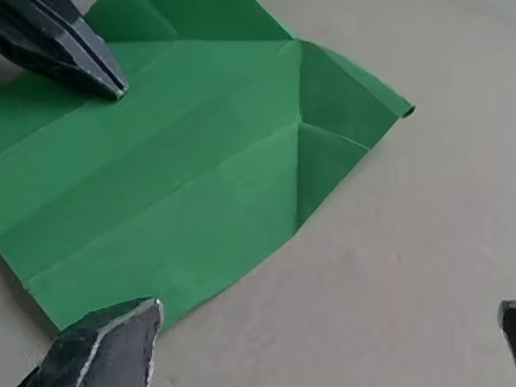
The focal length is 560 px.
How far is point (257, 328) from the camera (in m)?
0.17
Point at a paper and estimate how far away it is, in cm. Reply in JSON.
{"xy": [158, 194], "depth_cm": 20.3}
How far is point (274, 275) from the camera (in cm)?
18.3
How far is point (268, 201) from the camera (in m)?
0.20
